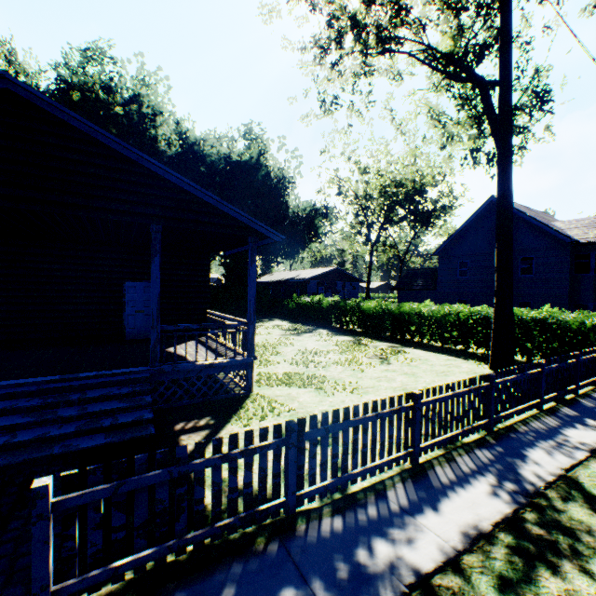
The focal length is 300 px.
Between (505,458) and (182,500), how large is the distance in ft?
17.7

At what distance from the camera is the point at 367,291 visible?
5069 centimetres

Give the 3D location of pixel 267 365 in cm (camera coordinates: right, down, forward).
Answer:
(-118, 263, 1162)

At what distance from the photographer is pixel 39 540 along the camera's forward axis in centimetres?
256

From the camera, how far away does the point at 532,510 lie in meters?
4.03

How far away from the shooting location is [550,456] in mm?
5402

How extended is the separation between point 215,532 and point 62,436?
450cm

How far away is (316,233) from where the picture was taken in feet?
151

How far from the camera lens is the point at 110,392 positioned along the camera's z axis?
625cm

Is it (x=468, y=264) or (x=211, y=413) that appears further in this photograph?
(x=468, y=264)

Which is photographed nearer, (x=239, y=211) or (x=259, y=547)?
(x=259, y=547)

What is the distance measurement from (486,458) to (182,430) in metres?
5.86

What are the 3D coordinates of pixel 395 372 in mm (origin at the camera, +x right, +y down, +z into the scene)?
(3633, 2799, 11125)

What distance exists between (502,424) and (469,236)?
2447 cm

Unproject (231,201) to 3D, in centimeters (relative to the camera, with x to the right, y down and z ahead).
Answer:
(-895, -1296, 4006)

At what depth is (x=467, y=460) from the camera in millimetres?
5223

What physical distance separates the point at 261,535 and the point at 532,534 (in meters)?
3.30

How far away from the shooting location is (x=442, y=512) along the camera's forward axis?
3.97m

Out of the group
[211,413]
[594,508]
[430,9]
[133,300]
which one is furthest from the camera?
[430,9]

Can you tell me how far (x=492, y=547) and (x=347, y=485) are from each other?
5.97 feet

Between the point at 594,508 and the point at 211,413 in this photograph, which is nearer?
the point at 594,508

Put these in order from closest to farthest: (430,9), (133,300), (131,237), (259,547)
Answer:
1. (259,547)
2. (131,237)
3. (133,300)
4. (430,9)

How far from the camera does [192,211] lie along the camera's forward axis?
24.7ft
